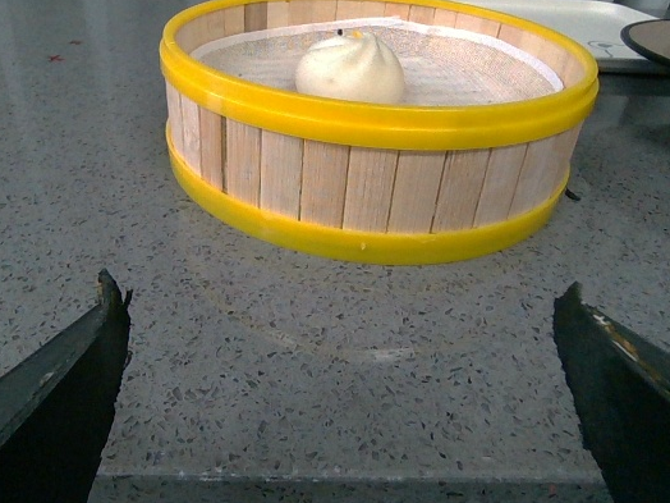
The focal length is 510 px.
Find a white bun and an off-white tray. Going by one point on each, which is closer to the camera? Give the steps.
White bun: at (352, 68), depth ≈ 25.0 cm
Off-white tray: at (599, 19), depth ≈ 64.4 cm
Comparison: 25.0 < 64.4
Answer: white bun
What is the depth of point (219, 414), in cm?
14.7
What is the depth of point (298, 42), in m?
0.355
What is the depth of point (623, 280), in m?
0.206
